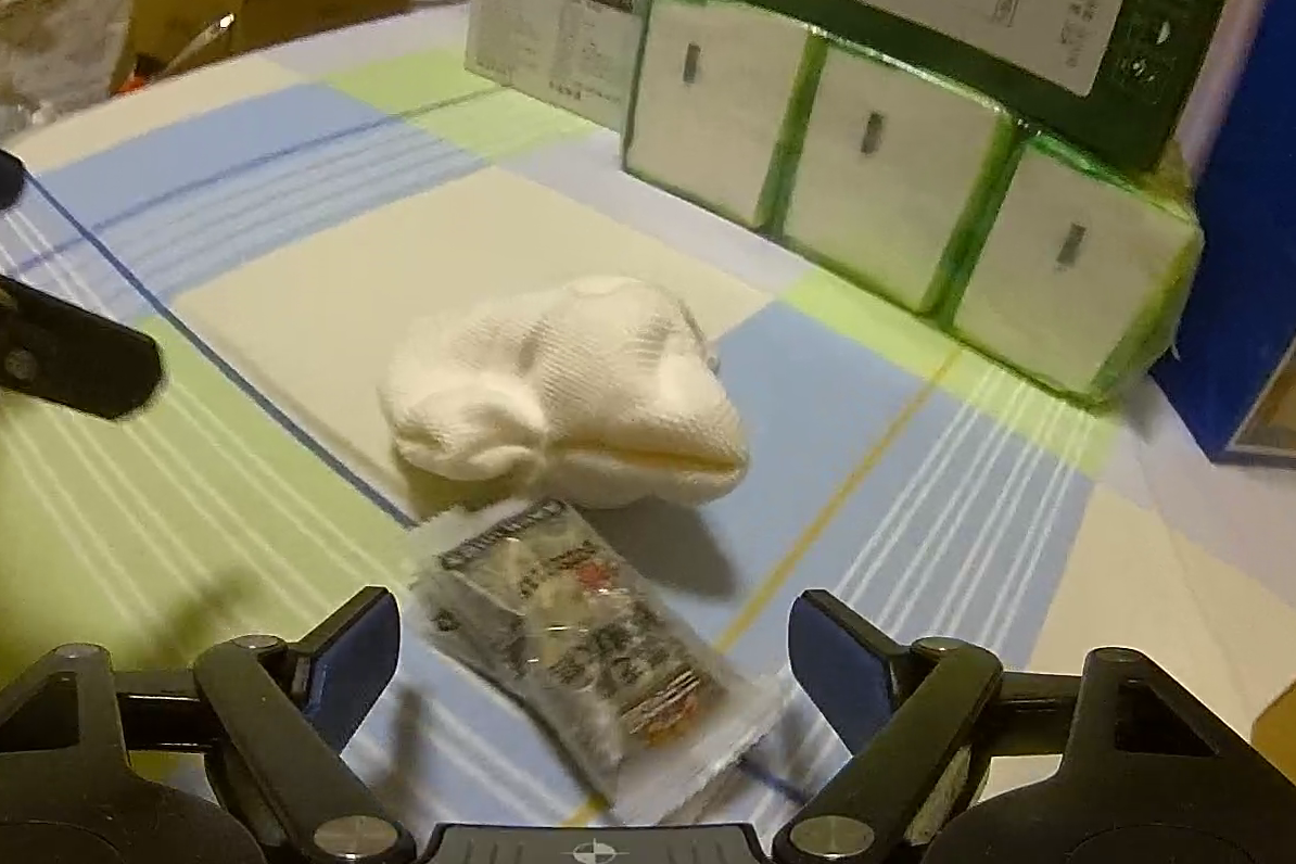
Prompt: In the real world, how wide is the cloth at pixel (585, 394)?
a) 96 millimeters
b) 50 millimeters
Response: b

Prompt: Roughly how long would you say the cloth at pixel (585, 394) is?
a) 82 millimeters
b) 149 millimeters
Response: a

